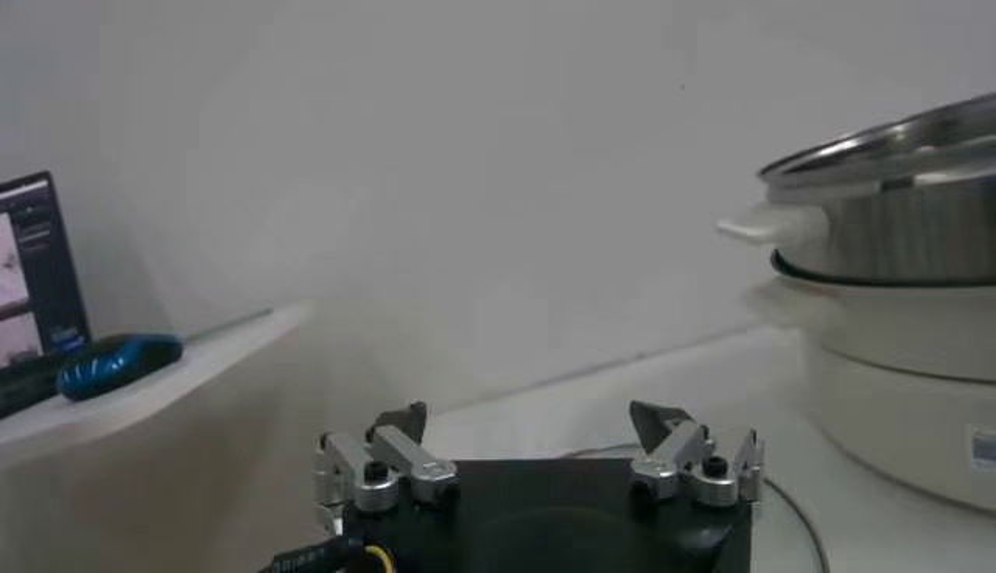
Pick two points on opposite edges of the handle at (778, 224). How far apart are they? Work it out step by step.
Actual span ≈ 8.0 cm
Opposite edges: (716, 224), (828, 224)
Apparent span = 828 − 716 = 112 px
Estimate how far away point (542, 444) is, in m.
0.542
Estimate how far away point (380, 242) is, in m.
0.679
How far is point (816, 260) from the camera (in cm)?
33.7
